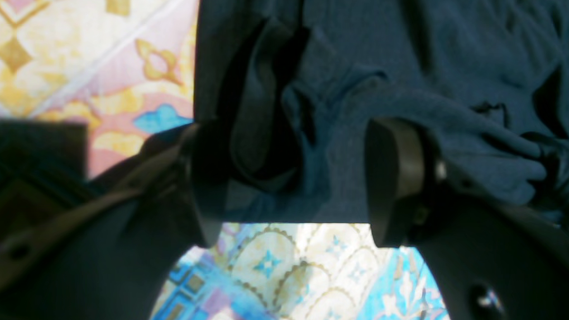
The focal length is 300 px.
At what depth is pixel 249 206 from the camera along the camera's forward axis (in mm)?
140

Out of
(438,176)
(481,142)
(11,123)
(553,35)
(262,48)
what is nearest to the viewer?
(438,176)

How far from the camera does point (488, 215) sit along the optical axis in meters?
0.063

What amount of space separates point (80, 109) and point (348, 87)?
104 millimetres

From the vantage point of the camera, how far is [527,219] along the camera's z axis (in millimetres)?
58

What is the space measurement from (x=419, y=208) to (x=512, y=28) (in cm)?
24.5

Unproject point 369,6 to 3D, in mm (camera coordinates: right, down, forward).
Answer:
(50, -89, 171)

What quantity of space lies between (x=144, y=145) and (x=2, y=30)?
2.06 inches

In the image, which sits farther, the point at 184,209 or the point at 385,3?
the point at 385,3

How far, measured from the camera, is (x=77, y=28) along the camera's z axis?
0.349 ft

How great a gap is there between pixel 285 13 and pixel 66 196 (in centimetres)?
11.7

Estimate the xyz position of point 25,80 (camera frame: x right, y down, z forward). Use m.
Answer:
(-0.081, -0.025, 0.101)

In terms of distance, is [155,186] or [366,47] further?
[366,47]

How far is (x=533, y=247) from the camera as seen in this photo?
0.053 m

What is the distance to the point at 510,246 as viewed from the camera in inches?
2.29

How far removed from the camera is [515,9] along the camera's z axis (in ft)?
0.763

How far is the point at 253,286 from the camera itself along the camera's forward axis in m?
0.143

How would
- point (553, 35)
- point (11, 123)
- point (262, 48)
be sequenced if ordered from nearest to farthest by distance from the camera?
1. point (11, 123)
2. point (262, 48)
3. point (553, 35)

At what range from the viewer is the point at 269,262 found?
0.481 ft

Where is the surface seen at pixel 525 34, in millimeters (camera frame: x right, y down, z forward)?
(203, -106, 237)

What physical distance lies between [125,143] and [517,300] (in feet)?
0.410

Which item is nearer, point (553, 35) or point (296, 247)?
point (296, 247)

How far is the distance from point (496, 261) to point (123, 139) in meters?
0.121
